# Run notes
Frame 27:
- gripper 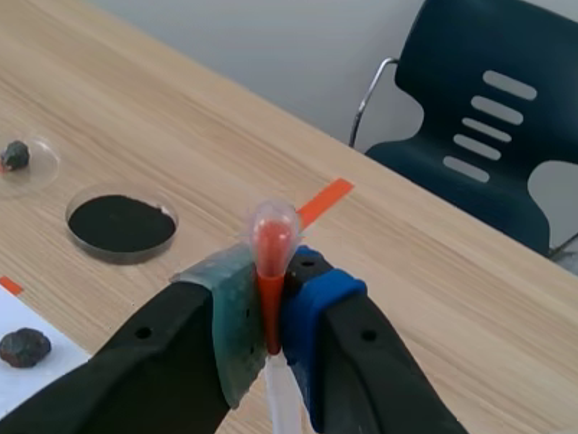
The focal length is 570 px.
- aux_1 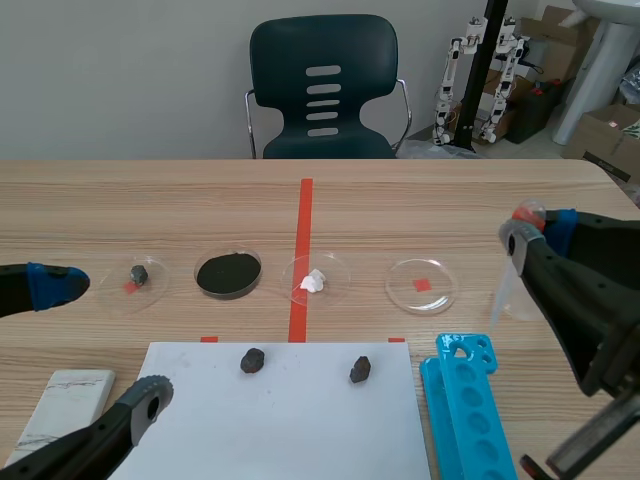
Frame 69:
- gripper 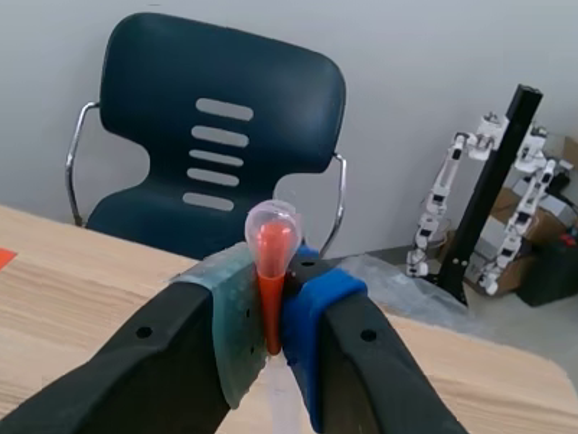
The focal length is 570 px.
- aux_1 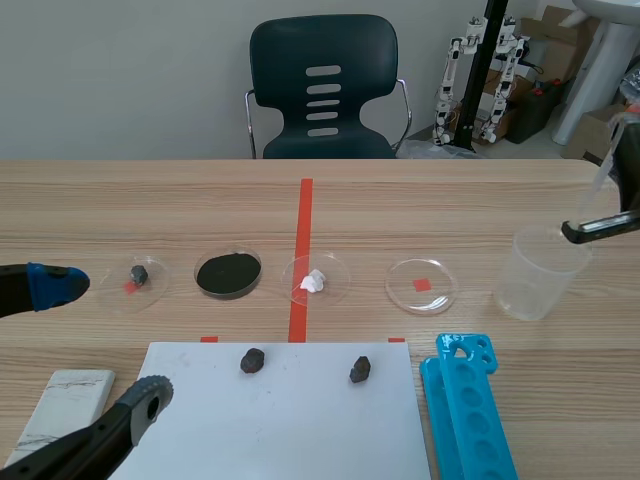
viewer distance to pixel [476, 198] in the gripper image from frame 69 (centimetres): 172.9
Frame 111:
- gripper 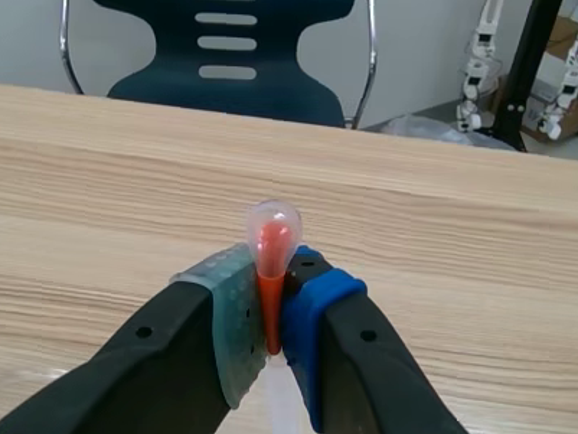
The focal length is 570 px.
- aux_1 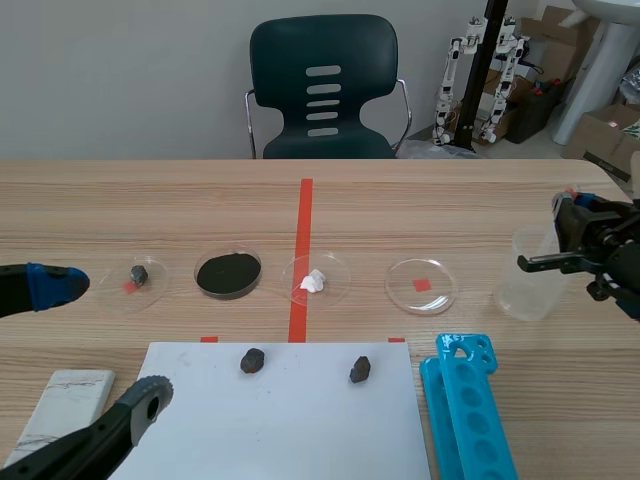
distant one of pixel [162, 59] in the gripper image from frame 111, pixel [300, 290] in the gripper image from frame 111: pixel [162, 59] in the gripper image from frame 111
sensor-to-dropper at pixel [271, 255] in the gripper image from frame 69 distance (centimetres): 11.3
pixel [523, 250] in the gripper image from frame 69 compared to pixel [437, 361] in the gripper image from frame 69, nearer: pixel [437, 361] in the gripper image from frame 69
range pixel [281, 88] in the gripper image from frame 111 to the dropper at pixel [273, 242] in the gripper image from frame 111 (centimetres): 102.3
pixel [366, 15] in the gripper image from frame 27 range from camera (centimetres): 120.1
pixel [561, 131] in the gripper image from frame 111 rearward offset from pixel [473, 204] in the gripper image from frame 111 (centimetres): 142.6
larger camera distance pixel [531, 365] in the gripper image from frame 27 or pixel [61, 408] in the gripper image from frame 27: pixel [531, 365] in the gripper image from frame 27
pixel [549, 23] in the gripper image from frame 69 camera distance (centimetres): 170.7
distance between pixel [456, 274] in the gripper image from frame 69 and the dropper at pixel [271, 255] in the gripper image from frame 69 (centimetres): 185.8
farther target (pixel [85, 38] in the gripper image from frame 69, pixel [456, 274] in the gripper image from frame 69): pixel [456, 274] in the gripper image from frame 69
